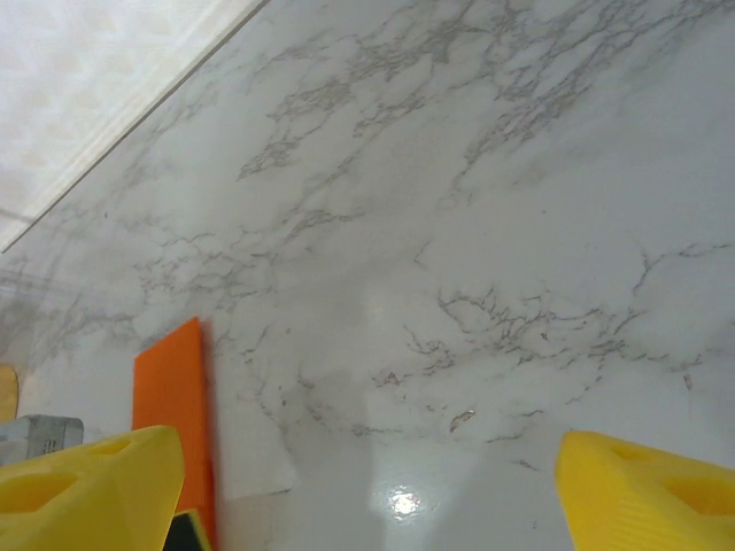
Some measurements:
Operator: Any idea how far point 327,173 is from point 131,402 (inches)?
Robot: Just about 10.0 inches.
Operator: Any idea how far point 574,413 is from point 386,209 (inches)?
Robot: Just about 5.8 inches.
Operator: Any idea how far point 729,126 is from point 356,470 (inches)?
Robot: Just about 8.9 inches.
Operator: Next: point 386,209 or point 574,413, which is closer to the camera?
Robot: Point 574,413, I think.
Operator: Tell me whether point 729,126 is closer to the camera than point 327,173. Reply YES or NO.
Robot: YES.
